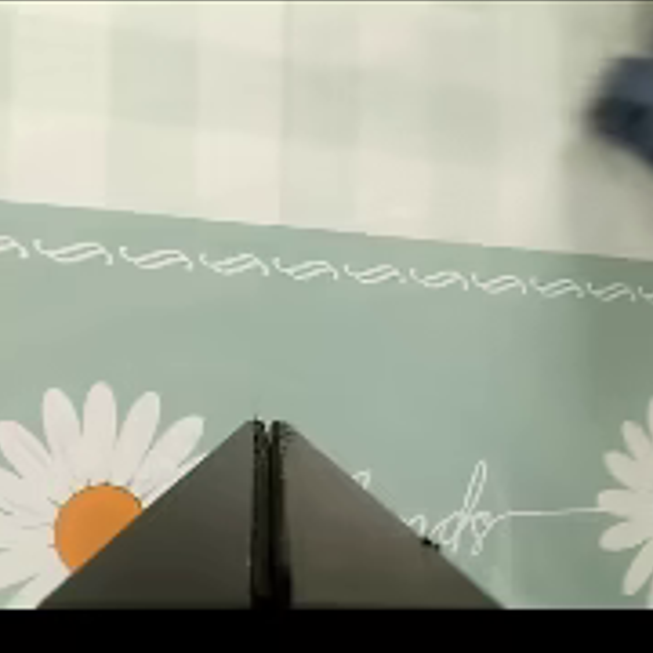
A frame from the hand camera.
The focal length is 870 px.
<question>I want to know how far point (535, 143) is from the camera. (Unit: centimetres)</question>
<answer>approximately 44.8 cm</answer>
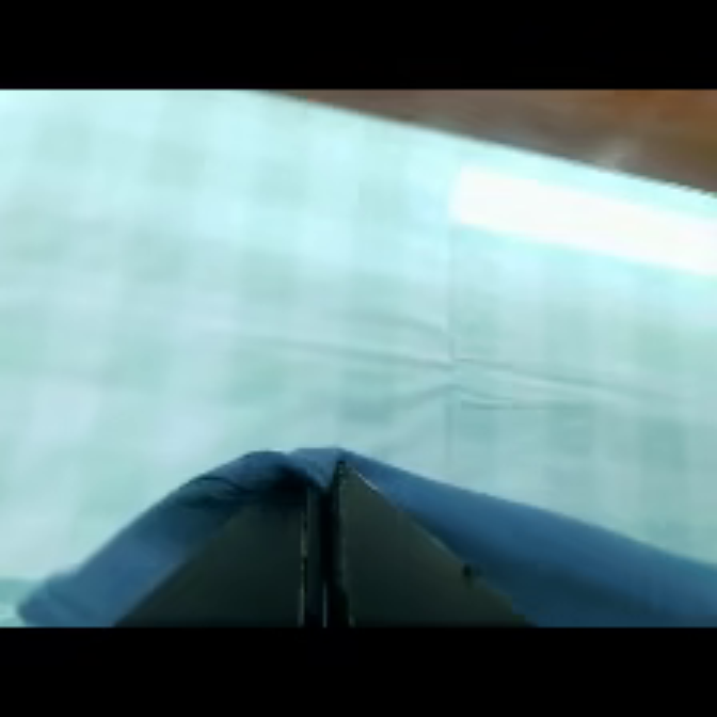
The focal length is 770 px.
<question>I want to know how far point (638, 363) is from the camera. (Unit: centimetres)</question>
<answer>approximately 59.4 cm</answer>
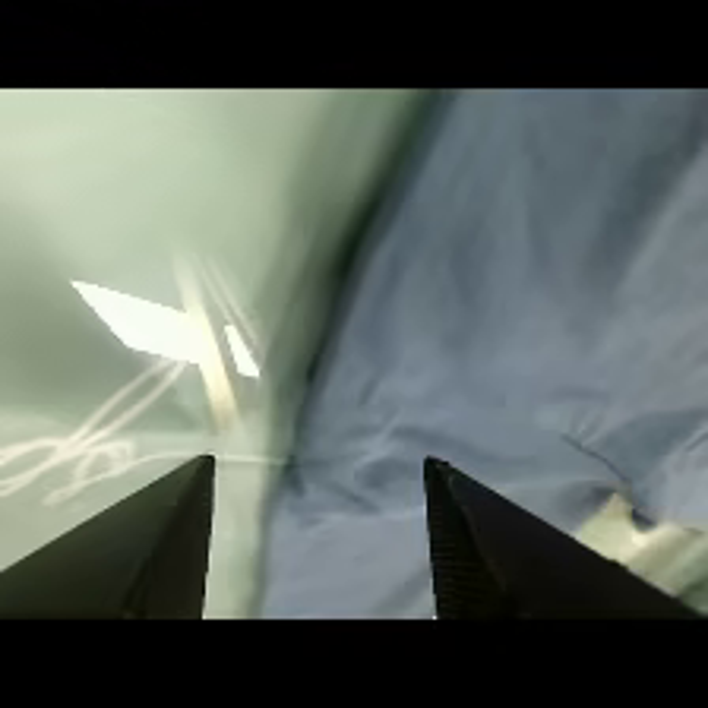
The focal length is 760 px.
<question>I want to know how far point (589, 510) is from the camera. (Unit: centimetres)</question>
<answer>approximately 39.6 cm</answer>
